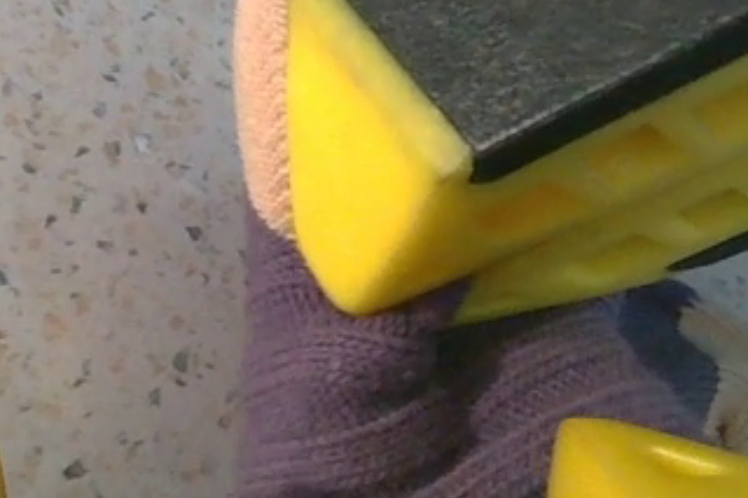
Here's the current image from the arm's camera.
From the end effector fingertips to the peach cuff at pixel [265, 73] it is 4.7cm.
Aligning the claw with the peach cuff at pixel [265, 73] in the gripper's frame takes 0.1cm to the left and 2.7cm up.
